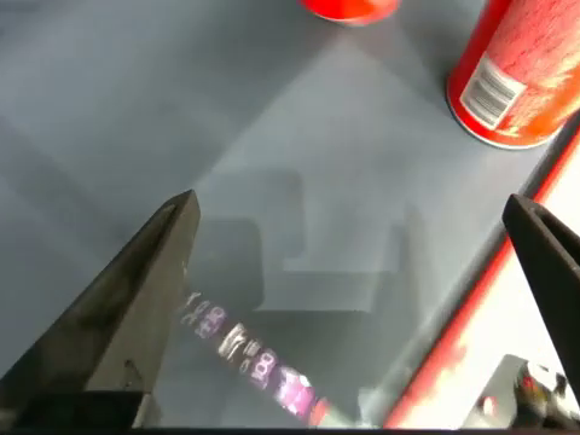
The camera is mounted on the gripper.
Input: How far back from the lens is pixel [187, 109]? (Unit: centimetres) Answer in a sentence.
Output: The camera is 23.9 centimetres from pixel [187, 109].
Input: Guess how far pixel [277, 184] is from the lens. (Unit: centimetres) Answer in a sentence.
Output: I'd estimate 21.6 centimetres.
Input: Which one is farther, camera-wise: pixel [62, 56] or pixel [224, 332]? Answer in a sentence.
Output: Pixel [62, 56], it's more distant.
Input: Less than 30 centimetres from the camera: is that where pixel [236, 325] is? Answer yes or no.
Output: Yes
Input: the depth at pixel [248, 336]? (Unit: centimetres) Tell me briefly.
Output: Roughly 18.8 centimetres.
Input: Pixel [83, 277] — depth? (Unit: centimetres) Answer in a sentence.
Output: It's roughly 20.5 centimetres from the lens.
